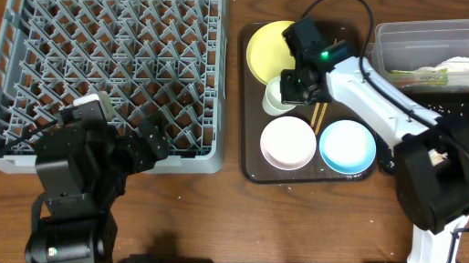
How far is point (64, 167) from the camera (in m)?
0.445
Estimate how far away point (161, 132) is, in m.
0.637
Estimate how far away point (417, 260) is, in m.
0.649
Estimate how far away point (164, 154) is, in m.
0.606
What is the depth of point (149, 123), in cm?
58.5
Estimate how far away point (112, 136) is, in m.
0.600
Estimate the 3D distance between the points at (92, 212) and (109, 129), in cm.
21.7
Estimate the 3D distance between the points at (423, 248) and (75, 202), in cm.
47.6
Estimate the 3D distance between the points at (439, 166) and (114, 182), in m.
0.416
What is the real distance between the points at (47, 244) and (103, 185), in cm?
10.0
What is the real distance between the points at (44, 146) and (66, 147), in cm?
2.8
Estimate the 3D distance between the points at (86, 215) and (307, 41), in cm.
42.9
